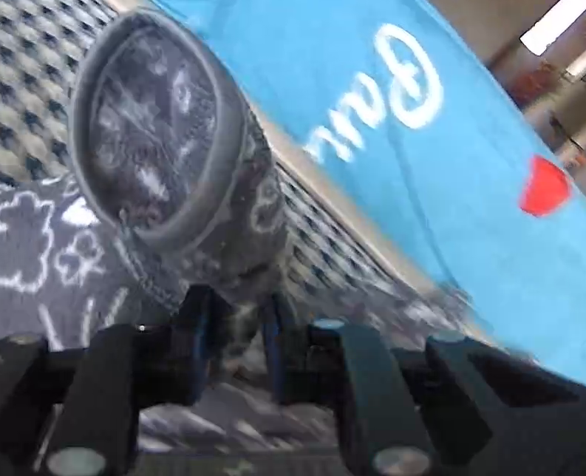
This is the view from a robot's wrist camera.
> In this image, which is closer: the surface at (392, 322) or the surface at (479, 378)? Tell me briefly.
The nearer one is the surface at (479, 378).
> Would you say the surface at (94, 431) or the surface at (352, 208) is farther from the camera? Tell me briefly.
The surface at (352, 208) is the more distant one.
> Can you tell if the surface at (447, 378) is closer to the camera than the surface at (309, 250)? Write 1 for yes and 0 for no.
1
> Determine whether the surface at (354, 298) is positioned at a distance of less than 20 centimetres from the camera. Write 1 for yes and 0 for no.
0
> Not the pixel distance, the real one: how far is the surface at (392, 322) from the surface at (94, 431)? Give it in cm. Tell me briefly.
Around 31.9 centimetres, point to point.
